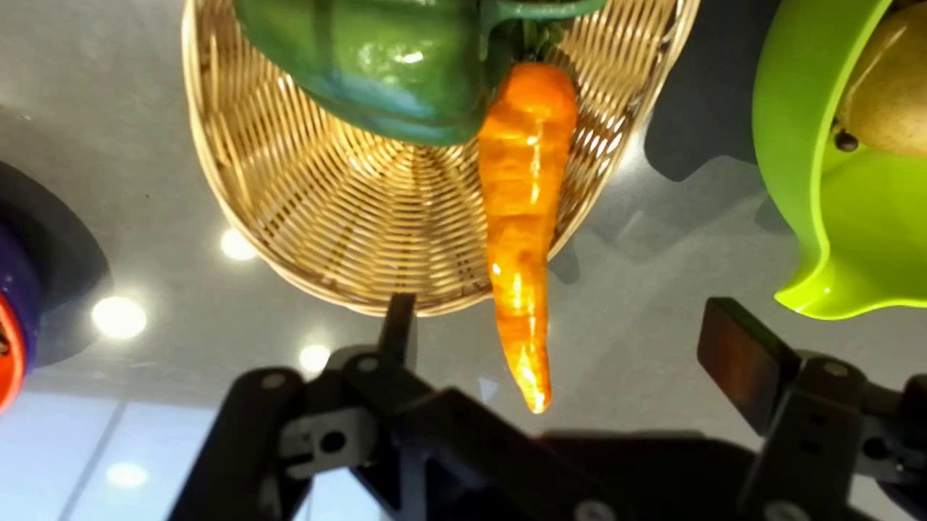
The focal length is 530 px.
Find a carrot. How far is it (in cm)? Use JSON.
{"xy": [523, 223], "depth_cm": 21.2}
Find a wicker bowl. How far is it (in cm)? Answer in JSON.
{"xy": [347, 209], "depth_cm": 25.1}
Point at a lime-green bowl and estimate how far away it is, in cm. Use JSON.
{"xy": [786, 145], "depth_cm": 19.9}
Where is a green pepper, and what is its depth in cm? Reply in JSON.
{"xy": [376, 71], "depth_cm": 15.4}
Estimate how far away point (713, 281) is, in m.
0.33
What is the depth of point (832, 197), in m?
0.27
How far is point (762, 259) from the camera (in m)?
0.33
